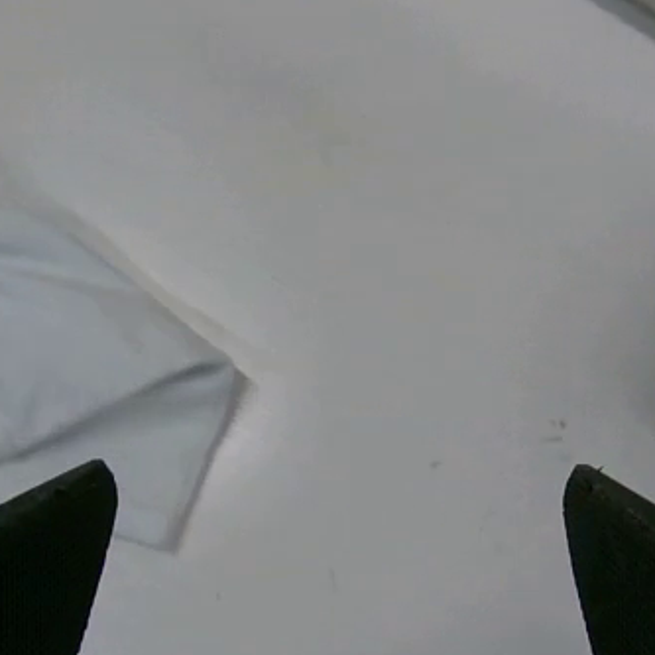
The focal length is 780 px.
[INFO] fingertip plane to the grey garment at x=10, y=360: 9.1 inches
[INFO] the grey garment at x=10, y=360 left-right relation to gripper: left
